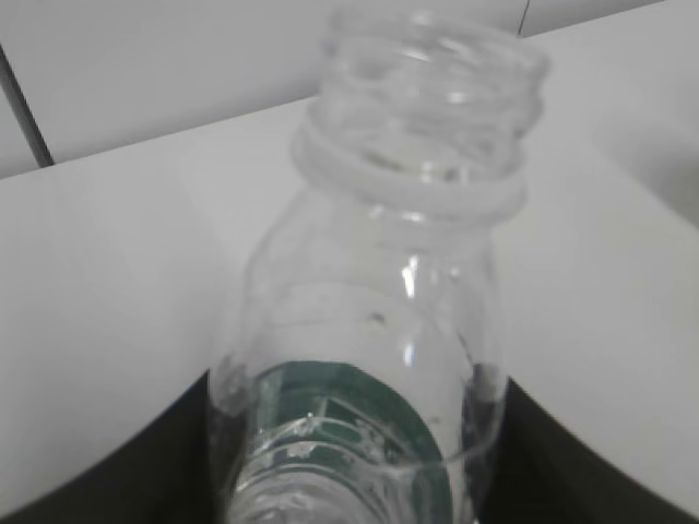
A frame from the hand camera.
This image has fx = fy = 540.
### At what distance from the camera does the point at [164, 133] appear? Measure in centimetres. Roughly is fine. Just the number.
38

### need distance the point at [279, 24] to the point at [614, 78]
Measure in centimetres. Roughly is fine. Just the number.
30

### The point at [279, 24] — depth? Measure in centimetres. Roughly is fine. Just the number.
36

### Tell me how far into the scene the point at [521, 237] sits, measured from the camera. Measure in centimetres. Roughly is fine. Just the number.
33

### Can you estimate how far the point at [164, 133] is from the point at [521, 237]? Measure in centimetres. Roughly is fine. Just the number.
25

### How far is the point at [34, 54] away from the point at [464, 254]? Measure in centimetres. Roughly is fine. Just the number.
26

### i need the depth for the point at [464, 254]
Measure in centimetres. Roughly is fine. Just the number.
32

